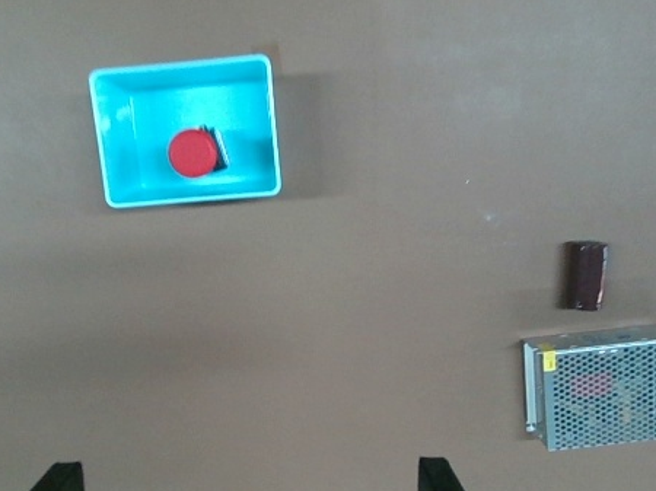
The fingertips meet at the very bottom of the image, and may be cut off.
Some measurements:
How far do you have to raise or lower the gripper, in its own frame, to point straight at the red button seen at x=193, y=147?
up by 125 millimetres
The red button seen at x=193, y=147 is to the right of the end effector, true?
no
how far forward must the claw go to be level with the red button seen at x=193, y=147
290 millimetres
